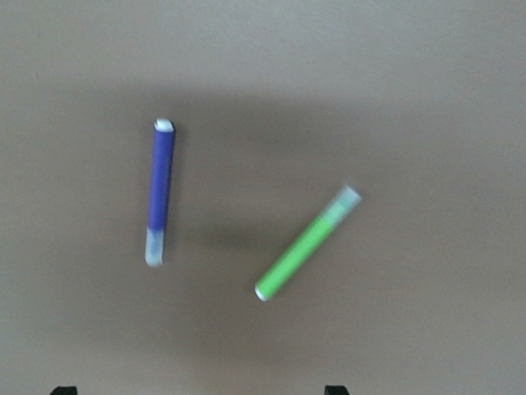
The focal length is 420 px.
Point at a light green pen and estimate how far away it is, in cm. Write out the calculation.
Position in the image: (322, 227)
Opposite edges: (258, 296), (354, 191)
Size in the image = √((354 - 258)² + (296 - 191)²) = 142 px
Actual size ≈ 13.0 cm
Distance from the camera = focal length · actual size / size in the image = 420 · 13.0 / 142 = 38.5 cm
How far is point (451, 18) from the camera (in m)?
0.293
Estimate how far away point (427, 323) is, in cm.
40.4
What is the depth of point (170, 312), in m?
0.423
